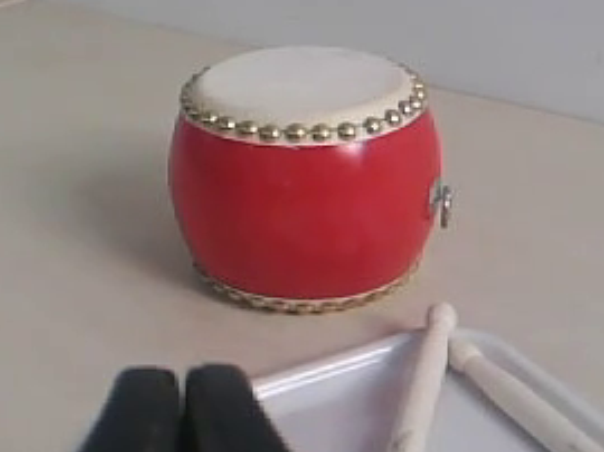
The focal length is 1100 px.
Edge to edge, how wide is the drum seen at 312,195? ~14 cm.
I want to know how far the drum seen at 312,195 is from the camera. ~51 cm.
